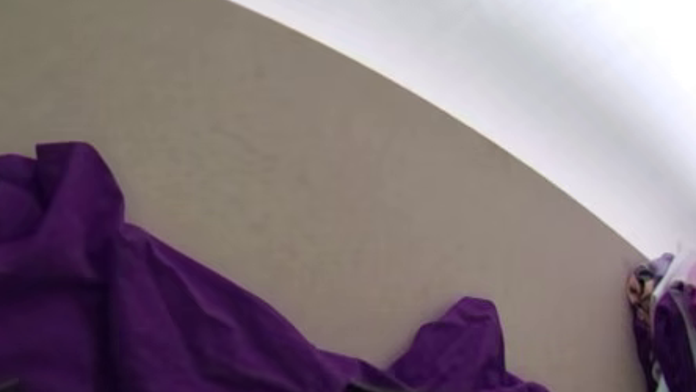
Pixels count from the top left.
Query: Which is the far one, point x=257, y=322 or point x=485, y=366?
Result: point x=485, y=366
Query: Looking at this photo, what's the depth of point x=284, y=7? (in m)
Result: 0.518 metres
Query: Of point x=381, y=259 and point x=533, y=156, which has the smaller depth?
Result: point x=381, y=259
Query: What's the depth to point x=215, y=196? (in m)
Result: 0.359 metres
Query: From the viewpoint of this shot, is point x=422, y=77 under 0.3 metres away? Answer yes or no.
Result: no
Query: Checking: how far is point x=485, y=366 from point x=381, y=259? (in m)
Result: 0.118 metres
